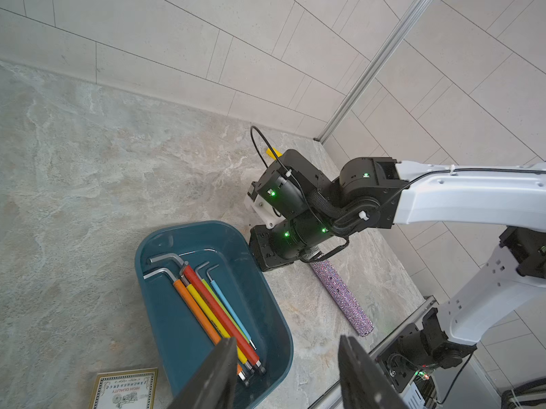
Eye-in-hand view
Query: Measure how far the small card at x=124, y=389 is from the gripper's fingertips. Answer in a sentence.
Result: The small card at x=124, y=389 lies roughly 10.3 inches from the fingertips.
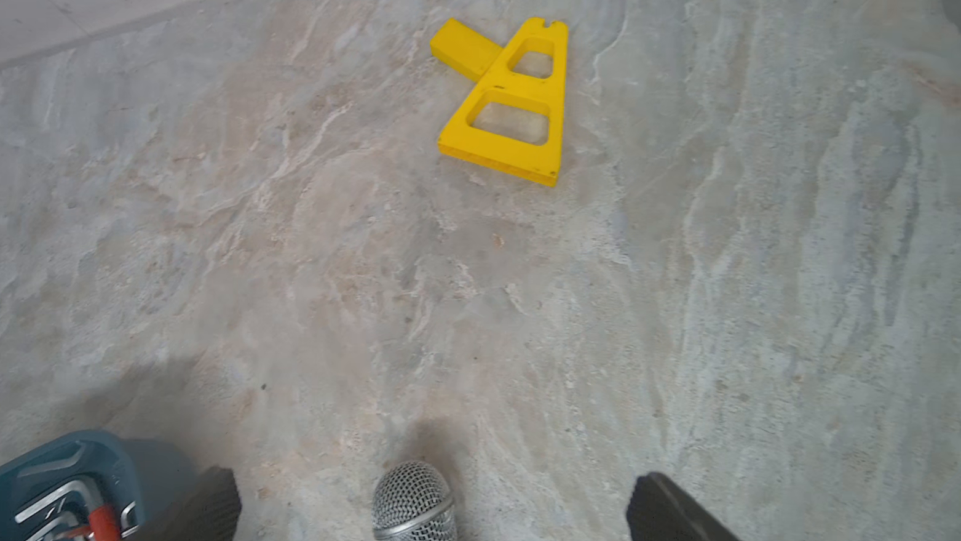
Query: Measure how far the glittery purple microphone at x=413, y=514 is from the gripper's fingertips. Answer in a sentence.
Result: The glittery purple microphone at x=413, y=514 lies roughly 6.3 inches from the fingertips.
